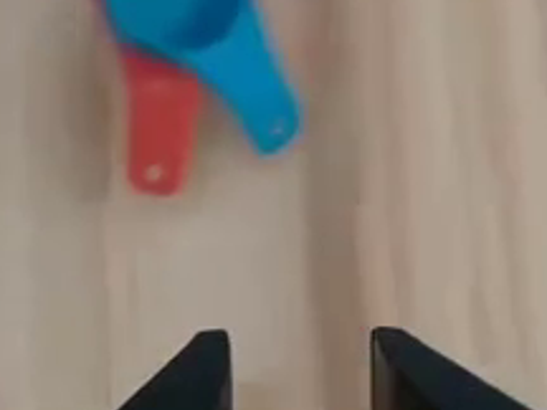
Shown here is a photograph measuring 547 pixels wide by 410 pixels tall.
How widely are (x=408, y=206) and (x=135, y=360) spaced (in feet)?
0.573

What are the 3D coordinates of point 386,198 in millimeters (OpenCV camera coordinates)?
(63, -3, 468)

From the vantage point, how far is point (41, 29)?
0.482 metres

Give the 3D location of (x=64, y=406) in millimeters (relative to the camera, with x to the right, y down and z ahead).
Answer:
(-114, 110, 444)

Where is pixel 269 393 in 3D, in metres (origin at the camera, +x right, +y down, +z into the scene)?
(-0.002, 0.103, 0.448)

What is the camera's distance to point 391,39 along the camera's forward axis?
19.08 inches

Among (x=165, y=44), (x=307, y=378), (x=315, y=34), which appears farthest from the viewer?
(x=315, y=34)

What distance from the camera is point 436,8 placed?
1.604 ft

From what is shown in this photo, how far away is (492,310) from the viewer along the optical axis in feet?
1.504

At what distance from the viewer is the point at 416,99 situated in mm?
479

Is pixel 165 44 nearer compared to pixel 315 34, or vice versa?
pixel 165 44

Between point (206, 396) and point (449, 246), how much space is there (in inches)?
15.56

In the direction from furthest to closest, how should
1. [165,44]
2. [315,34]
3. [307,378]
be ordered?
[315,34], [307,378], [165,44]

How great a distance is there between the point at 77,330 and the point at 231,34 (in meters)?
0.182

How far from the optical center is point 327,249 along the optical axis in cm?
46.2

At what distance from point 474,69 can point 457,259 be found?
111 mm

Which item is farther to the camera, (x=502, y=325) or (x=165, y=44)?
(x=502, y=325)

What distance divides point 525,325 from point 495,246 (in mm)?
46

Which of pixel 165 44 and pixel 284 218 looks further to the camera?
pixel 284 218

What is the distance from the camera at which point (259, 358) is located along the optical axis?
45.1 cm

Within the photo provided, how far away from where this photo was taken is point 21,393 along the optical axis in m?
0.444

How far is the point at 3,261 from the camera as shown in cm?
45.7

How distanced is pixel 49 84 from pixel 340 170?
176 millimetres
